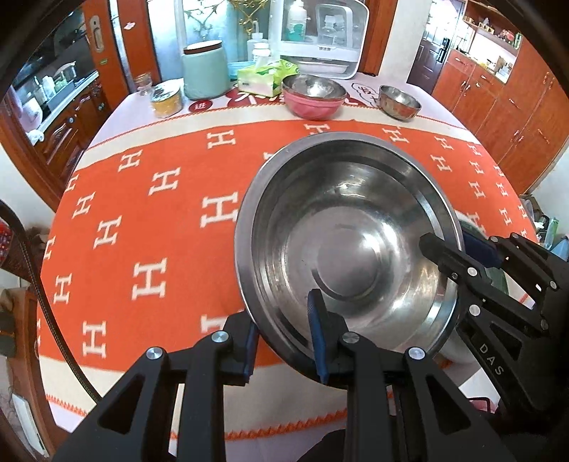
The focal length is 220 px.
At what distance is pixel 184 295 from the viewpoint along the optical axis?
0.208 m

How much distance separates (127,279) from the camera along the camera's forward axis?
209 millimetres

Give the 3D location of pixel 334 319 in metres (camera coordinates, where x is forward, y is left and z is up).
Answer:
(0.092, -0.023, -0.035)

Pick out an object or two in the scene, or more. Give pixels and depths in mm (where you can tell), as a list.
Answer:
- black cable (53, 320)
- pink bowl (309, 107): 323 mm
- green tissue box (267, 76): 369 mm
- small steel bowl (400, 101)
- large steel bowl (349, 227): 160 mm
- teal canister (206, 71): 342 mm

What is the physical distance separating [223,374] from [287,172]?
0.356 ft

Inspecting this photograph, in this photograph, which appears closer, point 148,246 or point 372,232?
point 372,232

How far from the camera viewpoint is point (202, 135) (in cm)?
33.3

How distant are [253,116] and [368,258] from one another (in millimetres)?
347

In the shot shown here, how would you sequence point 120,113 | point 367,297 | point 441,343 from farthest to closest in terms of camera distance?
point 120,113
point 367,297
point 441,343

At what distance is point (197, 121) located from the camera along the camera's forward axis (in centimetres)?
35.6

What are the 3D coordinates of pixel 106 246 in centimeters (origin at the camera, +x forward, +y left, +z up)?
(22.5, 23.9, -0.7)

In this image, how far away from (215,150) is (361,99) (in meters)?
0.406

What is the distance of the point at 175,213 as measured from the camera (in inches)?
10.01

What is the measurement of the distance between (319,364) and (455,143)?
651 mm

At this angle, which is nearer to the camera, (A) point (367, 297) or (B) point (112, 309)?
(A) point (367, 297)

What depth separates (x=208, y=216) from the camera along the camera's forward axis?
0.254 m

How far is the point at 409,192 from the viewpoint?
0.145m

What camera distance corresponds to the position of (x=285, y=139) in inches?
13.09
